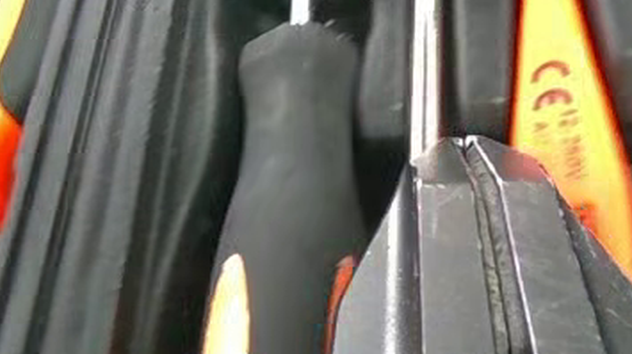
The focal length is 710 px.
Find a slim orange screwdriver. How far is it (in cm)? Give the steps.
Position in the image: (565, 125)
Edge pixels: (512, 99), (600, 74)
Apparent size = √((600 − 512)² + (99 − 74)²) = 91 px
Real size ≈ 1.4 cm
Distance = focal length × real size ÷ apparent size = 710 × 1.4 ÷ 91 = 10.9 cm
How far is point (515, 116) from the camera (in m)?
0.108
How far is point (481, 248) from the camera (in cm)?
6.8
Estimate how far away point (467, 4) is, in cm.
11.7
